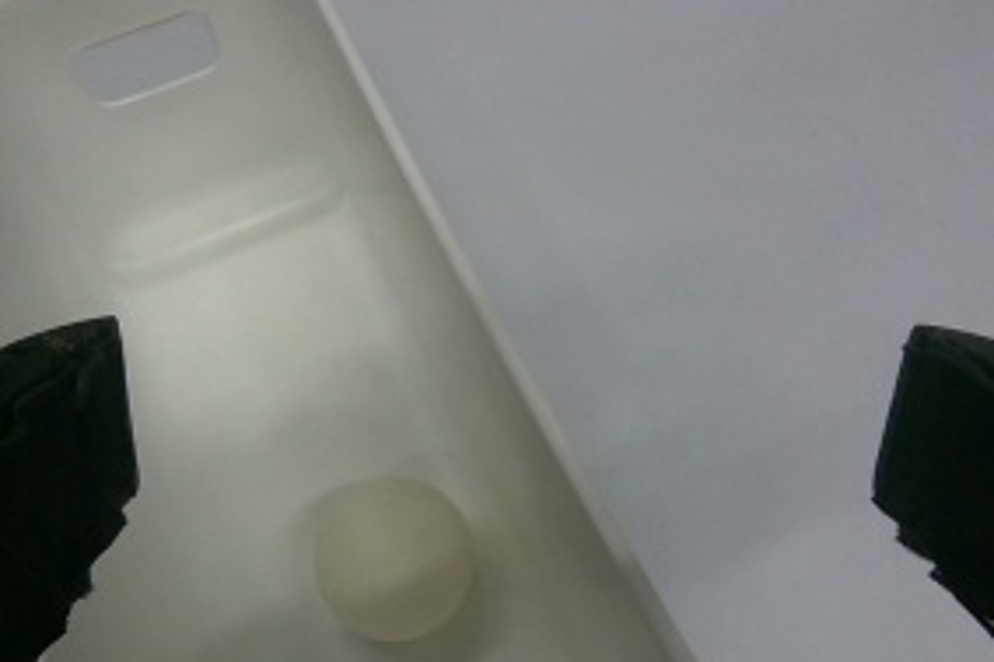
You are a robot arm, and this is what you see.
For a two-finger grasp, how wide is the small cream ball, in cm? Number only.
Answer:
4.3
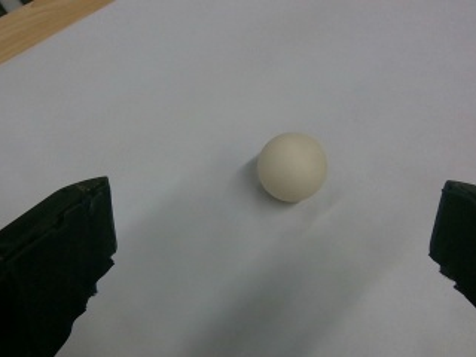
For a two-finger grasp, how wide is the ball, in cm? Number only.
Answer:
3.9
